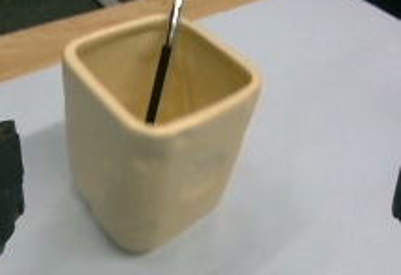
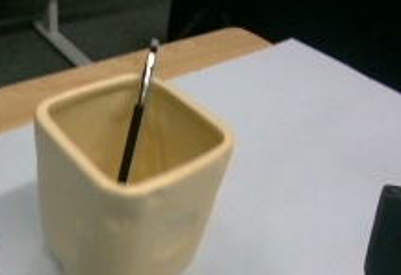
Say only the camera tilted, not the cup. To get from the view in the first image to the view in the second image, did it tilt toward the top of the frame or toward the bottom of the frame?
toward the top of the frame

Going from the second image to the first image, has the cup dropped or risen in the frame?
risen

